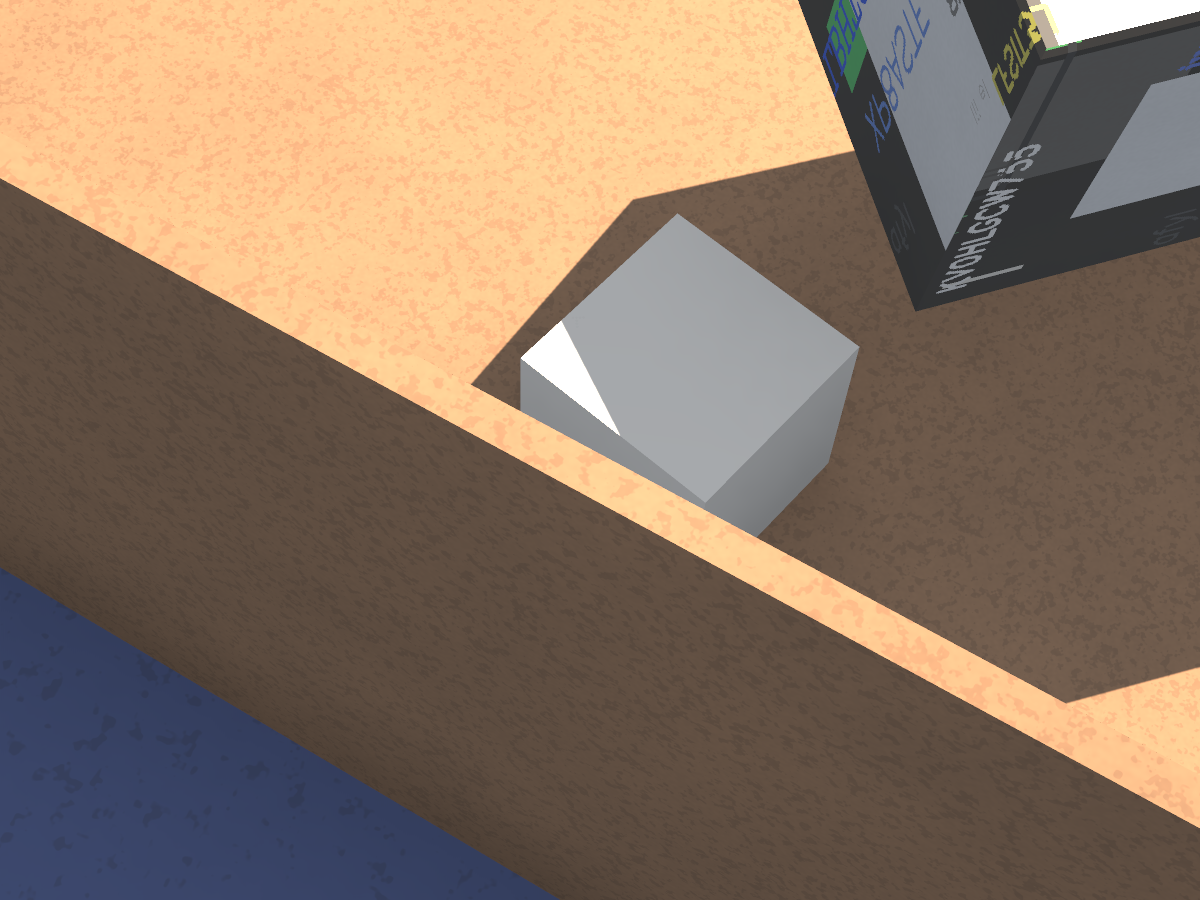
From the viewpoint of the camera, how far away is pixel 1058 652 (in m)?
0.314

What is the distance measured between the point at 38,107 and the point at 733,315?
133 millimetres

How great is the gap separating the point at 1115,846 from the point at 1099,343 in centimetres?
16.5

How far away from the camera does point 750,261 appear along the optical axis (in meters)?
0.347

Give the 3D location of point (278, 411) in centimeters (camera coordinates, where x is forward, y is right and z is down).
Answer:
(21.4, -3.3, -0.4)

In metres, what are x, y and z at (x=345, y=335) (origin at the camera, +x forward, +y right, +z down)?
(0.199, -0.024, -0.011)

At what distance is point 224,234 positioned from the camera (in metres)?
0.345

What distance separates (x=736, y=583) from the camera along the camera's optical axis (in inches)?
7.44

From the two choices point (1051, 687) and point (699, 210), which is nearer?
point (1051, 687)

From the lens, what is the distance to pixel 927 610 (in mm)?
317

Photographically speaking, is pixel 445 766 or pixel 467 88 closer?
pixel 445 766

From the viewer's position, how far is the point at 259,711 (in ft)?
0.995

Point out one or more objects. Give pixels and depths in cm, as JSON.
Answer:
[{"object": "cube", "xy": [696, 378], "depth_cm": 29.5}]

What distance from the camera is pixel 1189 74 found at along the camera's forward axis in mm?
255

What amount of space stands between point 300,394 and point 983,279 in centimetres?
12.8

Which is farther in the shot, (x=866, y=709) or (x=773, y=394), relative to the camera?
(x=773, y=394)

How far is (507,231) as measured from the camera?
1.141 feet

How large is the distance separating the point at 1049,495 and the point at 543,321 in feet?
0.277
